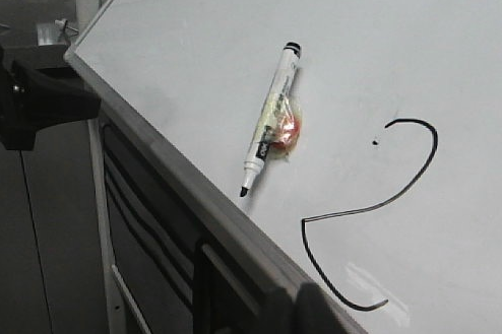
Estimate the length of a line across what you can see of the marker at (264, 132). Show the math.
Real size: about 13.2 cm
Edge pixels: (244, 195), (295, 43)
Apparent size = sqrt((295 - 244)^2 + (195 - 43)^2) = 160 px
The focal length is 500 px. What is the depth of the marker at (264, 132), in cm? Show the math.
Distance = focal length * real size / apparent size = 500 * 13.2 / 160 = 41.2 cm
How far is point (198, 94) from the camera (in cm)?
51.1
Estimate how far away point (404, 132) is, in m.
0.328
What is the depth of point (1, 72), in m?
0.384
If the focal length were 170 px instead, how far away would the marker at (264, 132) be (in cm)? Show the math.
Distance = focal length * real size / apparent size = 170 * 13.2 / 160 = 14.0 cm
